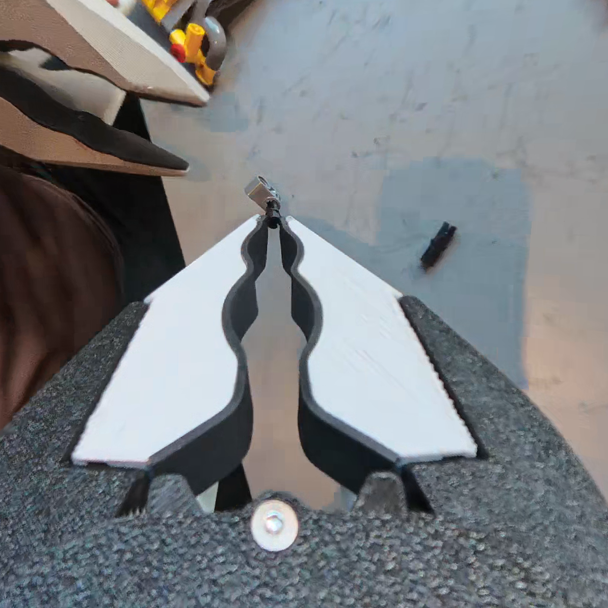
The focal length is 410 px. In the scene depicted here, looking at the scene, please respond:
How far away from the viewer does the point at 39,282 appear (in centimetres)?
28.2

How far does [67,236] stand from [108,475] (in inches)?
12.18

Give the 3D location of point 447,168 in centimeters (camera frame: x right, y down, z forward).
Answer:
(5.1, -5.0, 14.7)

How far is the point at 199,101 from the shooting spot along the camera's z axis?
137 millimetres

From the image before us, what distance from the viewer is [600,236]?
13.2 cm

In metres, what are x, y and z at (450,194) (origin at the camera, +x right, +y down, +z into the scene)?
(0.052, -0.040, 0.147)

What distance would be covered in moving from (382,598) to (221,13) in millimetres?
222

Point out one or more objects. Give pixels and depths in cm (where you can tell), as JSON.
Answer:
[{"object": "loose black pin", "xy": [438, 245], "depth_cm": 14.4}, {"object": "small black pin", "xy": [271, 212]}]

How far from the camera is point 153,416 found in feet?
0.231

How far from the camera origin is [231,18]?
17.9cm

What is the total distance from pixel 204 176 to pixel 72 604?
0.169m

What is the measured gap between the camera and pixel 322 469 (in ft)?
0.260

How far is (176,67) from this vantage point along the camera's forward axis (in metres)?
0.131

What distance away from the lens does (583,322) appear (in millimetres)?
134
